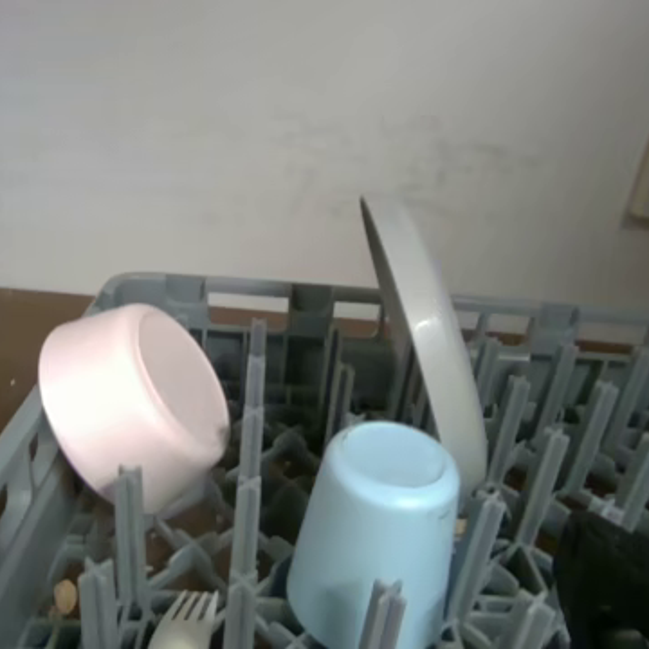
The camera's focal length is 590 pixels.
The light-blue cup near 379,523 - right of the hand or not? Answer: yes
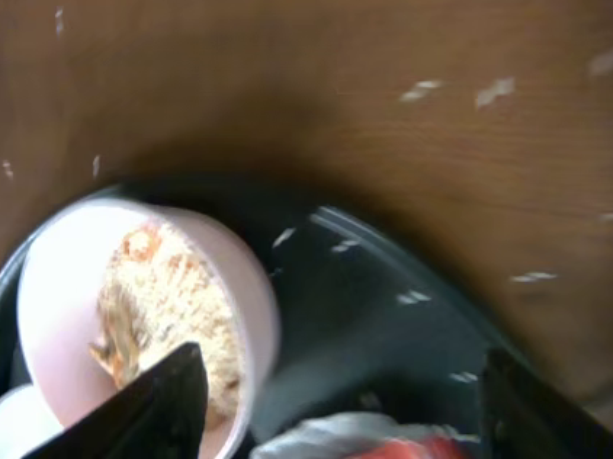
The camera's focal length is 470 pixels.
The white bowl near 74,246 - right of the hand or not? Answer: no
